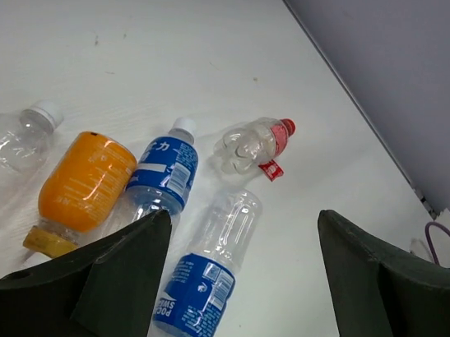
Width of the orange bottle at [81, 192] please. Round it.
approximately 6 cm
